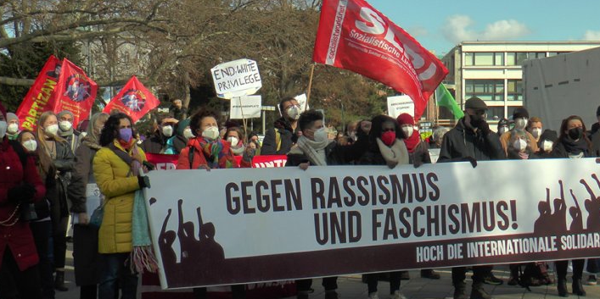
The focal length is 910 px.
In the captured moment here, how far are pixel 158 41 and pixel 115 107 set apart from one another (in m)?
4.67

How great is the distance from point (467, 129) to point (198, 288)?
312 cm

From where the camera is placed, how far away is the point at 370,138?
8456 millimetres

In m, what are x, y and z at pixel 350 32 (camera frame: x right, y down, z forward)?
(0.59, -1.38, 10.74)

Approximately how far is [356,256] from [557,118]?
1064 cm

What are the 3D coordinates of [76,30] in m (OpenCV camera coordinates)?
(-5.44, -2.90, 22.30)

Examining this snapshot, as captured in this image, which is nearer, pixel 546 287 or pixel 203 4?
pixel 546 287

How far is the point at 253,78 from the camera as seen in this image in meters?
19.2

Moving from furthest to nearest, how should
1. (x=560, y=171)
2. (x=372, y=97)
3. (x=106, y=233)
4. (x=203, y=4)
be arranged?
(x=372, y=97)
(x=203, y=4)
(x=560, y=171)
(x=106, y=233)

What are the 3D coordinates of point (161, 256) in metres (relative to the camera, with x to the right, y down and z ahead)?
(-1.15, 0.89, 7.56)

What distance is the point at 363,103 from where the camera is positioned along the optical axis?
63.6m

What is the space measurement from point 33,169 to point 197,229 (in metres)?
1.68

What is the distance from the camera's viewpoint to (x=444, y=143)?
9.12m

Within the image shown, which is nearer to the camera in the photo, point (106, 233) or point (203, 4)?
point (106, 233)

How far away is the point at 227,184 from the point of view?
7808 millimetres

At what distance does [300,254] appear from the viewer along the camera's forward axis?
7.95m

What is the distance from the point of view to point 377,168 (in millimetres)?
8306

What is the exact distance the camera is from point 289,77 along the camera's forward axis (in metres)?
50.7

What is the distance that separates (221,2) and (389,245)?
1550 cm

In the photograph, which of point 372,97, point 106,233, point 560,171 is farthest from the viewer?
point 372,97

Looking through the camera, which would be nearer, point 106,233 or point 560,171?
point 106,233

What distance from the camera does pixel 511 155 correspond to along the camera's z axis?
9.96 metres

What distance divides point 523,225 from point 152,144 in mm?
6853
